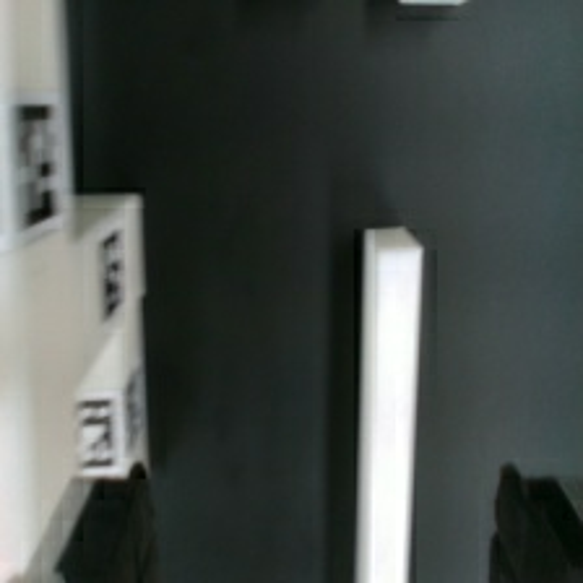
- Estimate depth: point (547, 178).
- Maybe 220 mm.
- Distance from camera to point (389, 94): does it exceed 400 mm? Yes or no?
- no
- Less than 490 mm from the camera: is that where point (131, 222) is? Yes or no?
- yes
- Check: point (219, 206) nearer than 500 mm to camera? Yes or no?
- yes
